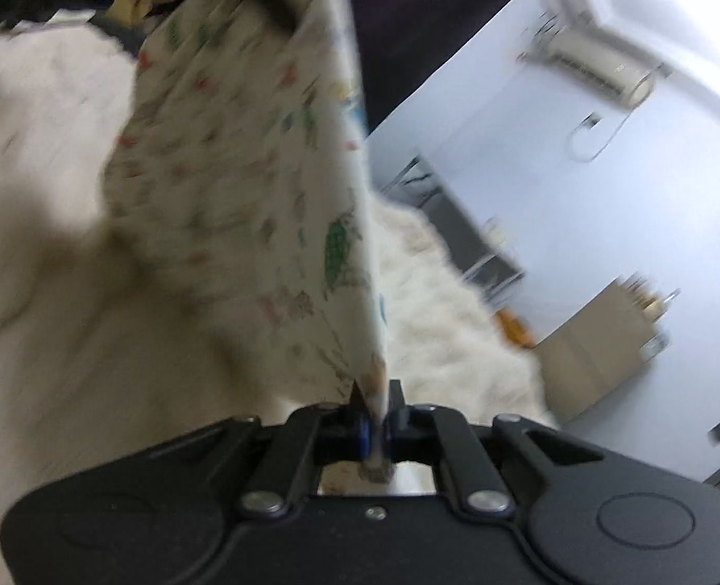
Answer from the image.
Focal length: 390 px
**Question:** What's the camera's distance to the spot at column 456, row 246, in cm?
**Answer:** 224.2 centimeters.

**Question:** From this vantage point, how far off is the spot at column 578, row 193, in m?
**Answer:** 2.044 meters.

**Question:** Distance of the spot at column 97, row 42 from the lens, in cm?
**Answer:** 67.6 centimeters.

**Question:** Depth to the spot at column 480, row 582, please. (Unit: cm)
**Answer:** 4.0 centimeters.

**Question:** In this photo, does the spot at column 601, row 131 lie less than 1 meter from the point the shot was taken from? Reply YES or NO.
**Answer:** NO.

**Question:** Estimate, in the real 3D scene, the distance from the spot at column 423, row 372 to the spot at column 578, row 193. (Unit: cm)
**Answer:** 205.9 centimeters.

